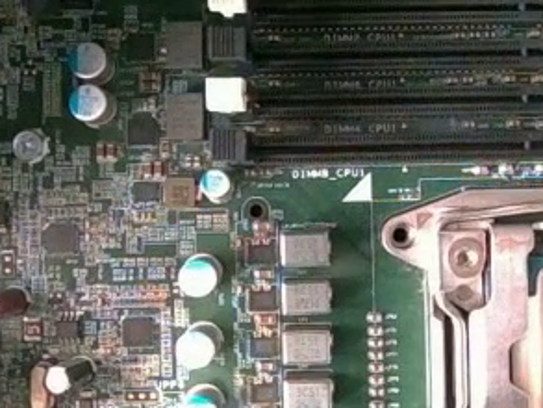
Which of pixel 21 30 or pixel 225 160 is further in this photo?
pixel 21 30

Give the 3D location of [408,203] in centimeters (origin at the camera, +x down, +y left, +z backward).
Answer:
(0.0, -3.1, -16.2)

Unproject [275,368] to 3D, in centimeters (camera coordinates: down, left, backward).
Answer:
(3.6, -0.1, -16.3)

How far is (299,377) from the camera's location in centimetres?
15.7

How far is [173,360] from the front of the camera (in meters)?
0.17

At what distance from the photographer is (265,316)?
0.534 feet

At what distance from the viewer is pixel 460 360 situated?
15.6 cm

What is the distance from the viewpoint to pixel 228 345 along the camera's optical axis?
16.5 cm

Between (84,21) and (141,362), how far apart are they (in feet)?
0.25

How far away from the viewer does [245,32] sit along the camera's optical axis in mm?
146

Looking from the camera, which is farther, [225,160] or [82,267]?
[82,267]

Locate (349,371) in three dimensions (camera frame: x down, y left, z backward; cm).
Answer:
(3.7, -1.7, -16.3)

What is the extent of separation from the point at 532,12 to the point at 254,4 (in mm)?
62

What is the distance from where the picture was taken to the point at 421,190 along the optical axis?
16.2 cm

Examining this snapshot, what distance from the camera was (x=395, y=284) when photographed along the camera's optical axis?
0.531 feet

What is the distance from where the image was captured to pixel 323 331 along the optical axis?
0.16m

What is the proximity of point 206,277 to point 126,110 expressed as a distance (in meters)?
0.04

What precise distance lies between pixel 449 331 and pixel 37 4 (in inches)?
4.28

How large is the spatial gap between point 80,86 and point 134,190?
0.03m

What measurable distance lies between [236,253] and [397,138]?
0.04m
